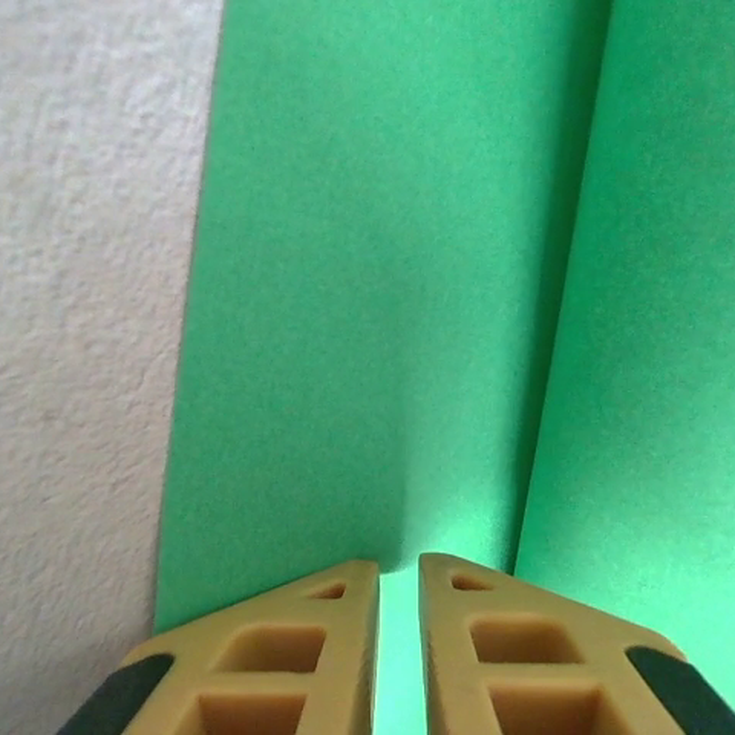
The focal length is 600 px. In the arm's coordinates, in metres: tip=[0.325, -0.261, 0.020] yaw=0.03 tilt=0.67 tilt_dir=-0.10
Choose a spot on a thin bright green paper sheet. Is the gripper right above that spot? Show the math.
Thin bright green paper sheet: pixel (397, 144)
Going straight down, the gripper lands at: (387, 574)
Gap right in the image ~ 0.002 m
Gap up in the image ~ 0.065 m
Image right, in the arm's axes = (cos(yaw), sin(yaw)) = (cos(0.03), sin(0.03)) = (1.000, 0.030)
Image up, in the arm's axes = (-sin(yaw), cos(yaw)) = (-0.030, 1.000)
Move = gap right * image right + gap up * image up = 0.002 * (1.000, 0.030) + 0.065 * (-0.030, 1.000) = (0.000, 0.065) m
Goal = tip + move = (0.325, -0.261) + (0.000, 0.065) = (0.325, -0.196) m
Distance to move = sqrt(0.000**2 + 0.065**2) = 0.065 m
Lined up (within 0.02 m)? 0.065 >= 0.02, so no
